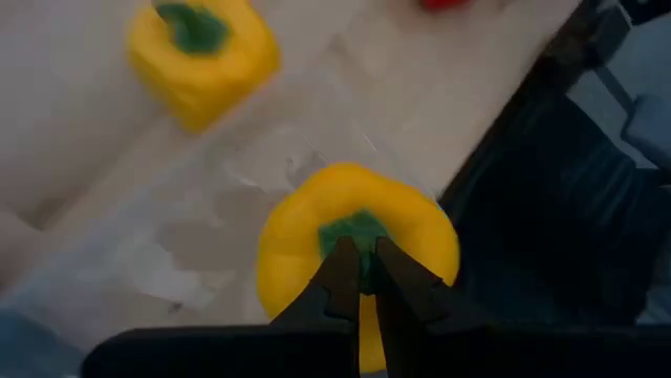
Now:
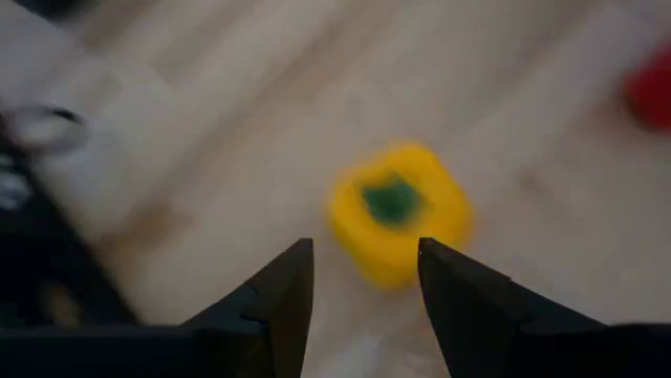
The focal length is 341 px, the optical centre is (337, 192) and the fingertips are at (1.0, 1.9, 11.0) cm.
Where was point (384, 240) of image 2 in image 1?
[188, 66]
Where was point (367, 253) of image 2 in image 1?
[168, 77]
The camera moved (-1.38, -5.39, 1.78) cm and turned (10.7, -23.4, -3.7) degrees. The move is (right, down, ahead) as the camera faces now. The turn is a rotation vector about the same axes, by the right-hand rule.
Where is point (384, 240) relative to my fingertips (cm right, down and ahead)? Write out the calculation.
In image 1: (188, 66)
Lens distortion: small
Corrected for the turn = (188, 66) rotated by (-10.7, 23.4, 3.7) degrees = (345, 138)
Parallax in y = 138 − 240 = -102 px
Pixels from centre = 138 − 192 = -54 px
Depth = (focal length × move down − pixels from centre × move ahead) / parallax = (341 × (-5.39) − (-54) × 1.78) / (-102) = (-1837.99 − (-96.12)) / (-102) = -1741.87 / (-102) = 17.1 cm
Right of the camera = (x − centre x) × depth / focal length = (384 − 337) × 17.1 / 341 = 2.4 cm
Down from the camera = (y − centre y) × depth / focal length = (240 − 192) × 17.1 / 341 = 2.4 cm
From the fingertips = (right, down, depth) − fingertips = (2.4, 2.4, 17.1) − (1.0, 1.9, 11.0) = (1.4, 0.5, 6.1) cm
Between the fingers? no
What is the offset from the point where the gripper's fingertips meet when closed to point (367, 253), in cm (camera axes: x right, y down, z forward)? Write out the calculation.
In image 1: (168, 77)
Lens distortion: small
Corrected for the turn = (168, 77) rotated by (-10.7, 23.4, 3.7) degrees = (328, 148)
Parallax in y = 148 − 253 = -105 px
Pixels from centre = 148 − 192 = -44 px
Depth = (focal length × move down − pixels from centre × move ahead) / parallax = (341 × (-5.39) − (-44) × 1.78) / (-105) = (-1837.99 − (-78.32)) / (-105) = -1759.67 / (-105) = 16.8 cm
Right of the camera = (x − centre x) × depth / focal length = (367 − 337) × 16.8 / 341 = 1.5 cm
Down from the camera = (y − centre y) × depth / focal length = (253 − 192) × 16.8 / 341 = 3.0 cm
From the fingertips = (right, down, depth) − fingertips = (1.5, 3.0, 16.8) − (1.0, 1.9, 11.0) = (0.5, 1.1, 5.8) cm
Between the fingers? no
